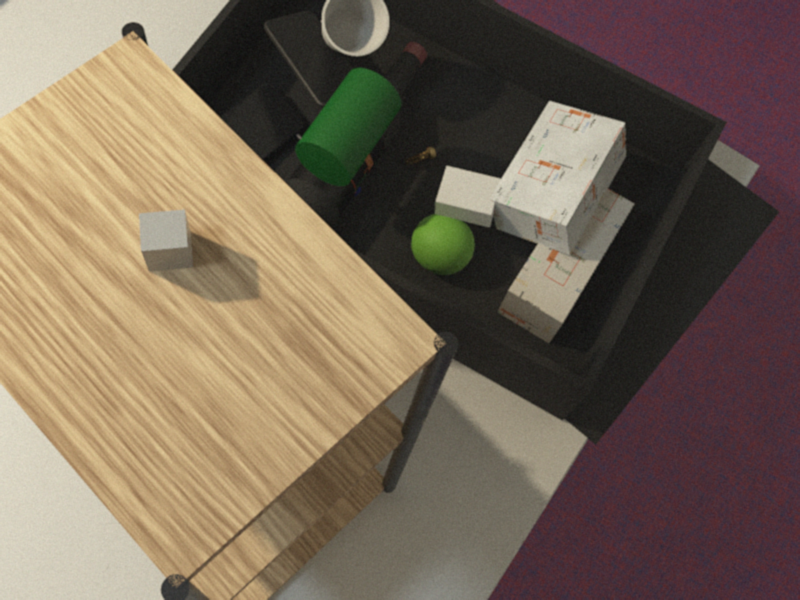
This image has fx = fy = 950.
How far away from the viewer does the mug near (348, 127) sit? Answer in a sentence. The camera is 41.0 inches from the mug near (348, 127).
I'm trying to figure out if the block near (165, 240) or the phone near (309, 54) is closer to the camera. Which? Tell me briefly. Looks like the block.
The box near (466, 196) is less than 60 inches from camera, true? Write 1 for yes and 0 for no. 1
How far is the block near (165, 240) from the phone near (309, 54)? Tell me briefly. ~24.9 inches
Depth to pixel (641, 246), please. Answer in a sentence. It's 48.2 inches away.
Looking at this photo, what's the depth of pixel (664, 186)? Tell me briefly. Roughly 49.7 inches from the viewpoint.
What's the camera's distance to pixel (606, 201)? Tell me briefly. 45.8 inches from the camera.
